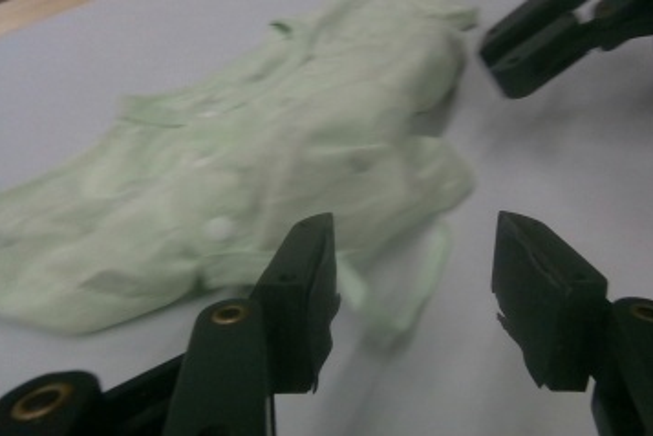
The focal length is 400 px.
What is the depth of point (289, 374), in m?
0.070
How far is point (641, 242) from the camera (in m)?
0.162
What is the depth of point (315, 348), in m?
0.073
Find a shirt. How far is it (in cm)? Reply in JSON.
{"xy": [266, 154], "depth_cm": 15.5}
